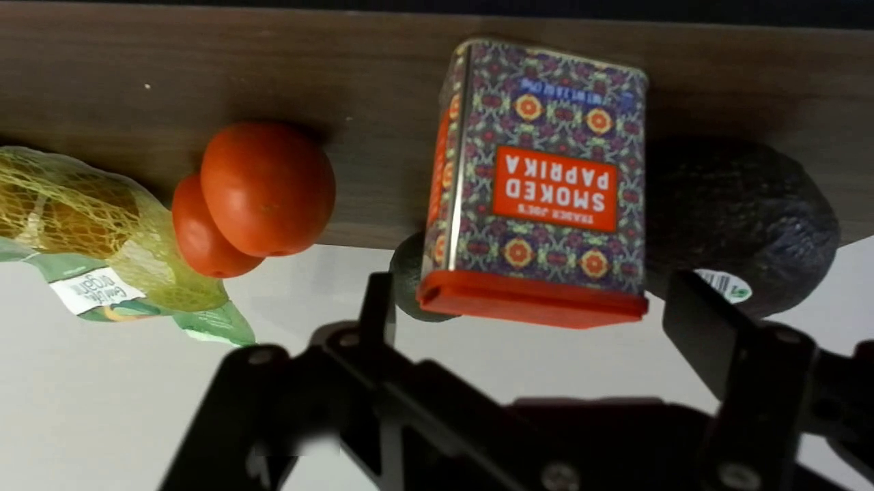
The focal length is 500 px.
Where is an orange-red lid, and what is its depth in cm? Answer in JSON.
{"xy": [456, 292], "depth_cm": 13.8}
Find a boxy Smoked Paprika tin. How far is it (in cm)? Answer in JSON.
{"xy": [532, 260], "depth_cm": 14.3}
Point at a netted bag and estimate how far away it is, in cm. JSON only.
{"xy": [77, 210], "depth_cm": 28.7}
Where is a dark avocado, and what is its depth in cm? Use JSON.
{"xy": [741, 220], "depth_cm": 17.0}
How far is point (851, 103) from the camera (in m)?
0.167
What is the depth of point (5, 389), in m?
0.559
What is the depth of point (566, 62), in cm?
15.7
